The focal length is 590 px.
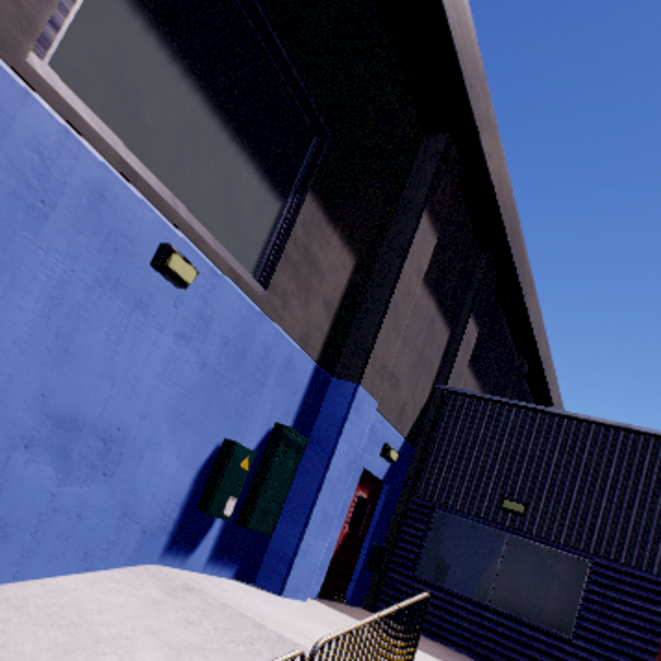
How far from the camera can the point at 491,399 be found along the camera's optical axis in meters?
12.9

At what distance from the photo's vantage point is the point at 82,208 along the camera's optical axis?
5.38 meters

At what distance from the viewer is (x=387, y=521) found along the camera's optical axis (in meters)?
12.4

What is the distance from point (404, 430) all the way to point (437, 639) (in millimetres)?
4095

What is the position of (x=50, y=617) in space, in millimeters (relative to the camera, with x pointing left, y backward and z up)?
(2434, -4753, -2501)

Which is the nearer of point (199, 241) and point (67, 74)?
point (67, 74)

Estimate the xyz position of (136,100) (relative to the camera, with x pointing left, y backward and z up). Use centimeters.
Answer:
(195, -591, 226)

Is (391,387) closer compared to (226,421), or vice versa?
(226,421)

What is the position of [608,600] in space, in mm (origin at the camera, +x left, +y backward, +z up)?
(-4852, -10662, -4816)

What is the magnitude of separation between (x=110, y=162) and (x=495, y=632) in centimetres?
1046

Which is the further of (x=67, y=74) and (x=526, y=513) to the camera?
(x=526, y=513)

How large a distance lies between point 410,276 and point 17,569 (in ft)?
25.4

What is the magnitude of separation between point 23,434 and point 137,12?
4.16m

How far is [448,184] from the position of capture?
38.1 ft

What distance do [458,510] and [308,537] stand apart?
4.44 meters

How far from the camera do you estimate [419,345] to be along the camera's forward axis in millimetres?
12268

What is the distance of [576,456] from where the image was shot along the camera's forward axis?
1197 centimetres

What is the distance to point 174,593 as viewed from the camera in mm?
6099

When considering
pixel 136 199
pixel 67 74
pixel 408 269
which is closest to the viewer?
pixel 67 74

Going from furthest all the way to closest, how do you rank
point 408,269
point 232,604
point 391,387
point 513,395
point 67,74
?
point 513,395
point 391,387
point 408,269
point 232,604
point 67,74

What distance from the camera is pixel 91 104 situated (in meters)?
5.48

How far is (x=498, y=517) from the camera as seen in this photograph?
471 inches

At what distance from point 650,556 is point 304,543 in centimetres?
629
